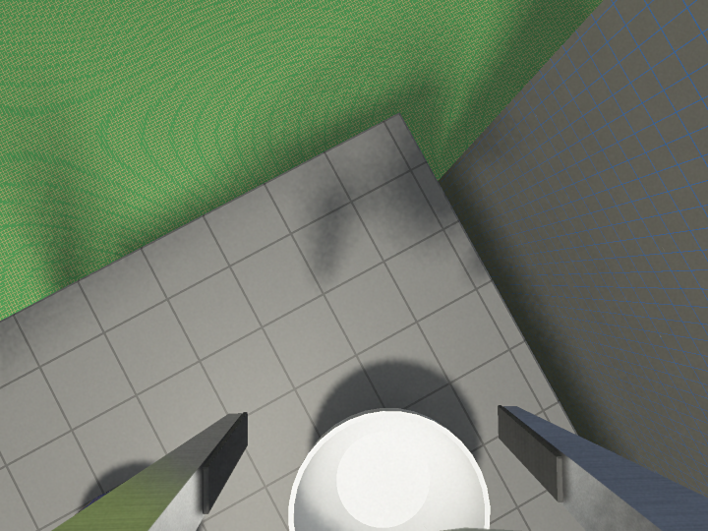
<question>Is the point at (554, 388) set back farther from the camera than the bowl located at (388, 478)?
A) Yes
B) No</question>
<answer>A) Yes</answer>
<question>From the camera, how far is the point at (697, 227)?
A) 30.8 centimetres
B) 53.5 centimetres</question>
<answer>A) 30.8 centimetres</answer>
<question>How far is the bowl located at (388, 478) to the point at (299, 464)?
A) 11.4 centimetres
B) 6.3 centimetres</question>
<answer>B) 6.3 centimetres</answer>
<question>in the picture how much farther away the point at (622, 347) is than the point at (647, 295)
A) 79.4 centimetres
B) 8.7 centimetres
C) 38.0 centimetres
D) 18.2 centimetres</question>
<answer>B) 8.7 centimetres</answer>
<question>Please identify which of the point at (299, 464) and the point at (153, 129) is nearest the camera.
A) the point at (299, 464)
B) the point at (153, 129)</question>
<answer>A) the point at (299, 464)</answer>
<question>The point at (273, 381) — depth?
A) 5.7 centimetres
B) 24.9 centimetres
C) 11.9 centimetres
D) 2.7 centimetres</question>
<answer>B) 24.9 centimetres</answer>
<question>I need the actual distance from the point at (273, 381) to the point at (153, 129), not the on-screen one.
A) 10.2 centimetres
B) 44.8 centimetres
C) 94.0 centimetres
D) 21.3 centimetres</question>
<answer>C) 94.0 centimetres</answer>
